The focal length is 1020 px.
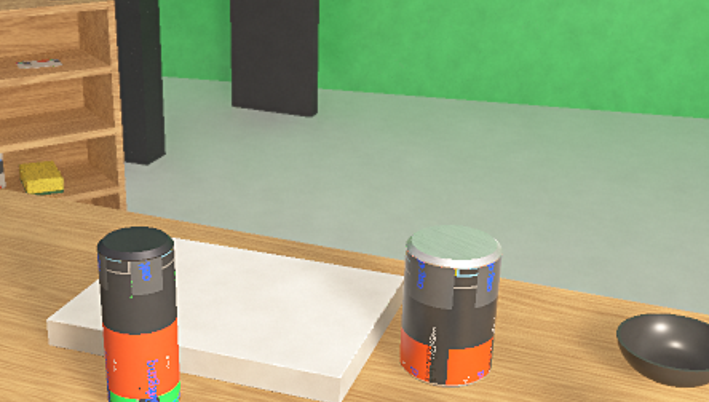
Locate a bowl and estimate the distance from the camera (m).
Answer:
[676,350], 0.847 m

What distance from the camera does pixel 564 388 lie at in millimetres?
798

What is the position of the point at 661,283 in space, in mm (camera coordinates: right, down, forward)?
(743, 199, 2465)

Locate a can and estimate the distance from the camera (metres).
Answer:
(139, 321), 0.707 metres

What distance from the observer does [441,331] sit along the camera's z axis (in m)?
0.772

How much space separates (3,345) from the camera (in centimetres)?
83.3

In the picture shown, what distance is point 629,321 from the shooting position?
2.771 feet

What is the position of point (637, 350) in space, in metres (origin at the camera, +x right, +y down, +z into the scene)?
(0.234, 0.124, 0.842)

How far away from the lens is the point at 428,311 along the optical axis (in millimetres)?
770

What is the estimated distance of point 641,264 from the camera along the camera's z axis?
256.4 cm

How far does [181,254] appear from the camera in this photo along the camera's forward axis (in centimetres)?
94.8

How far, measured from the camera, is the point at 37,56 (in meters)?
2.144
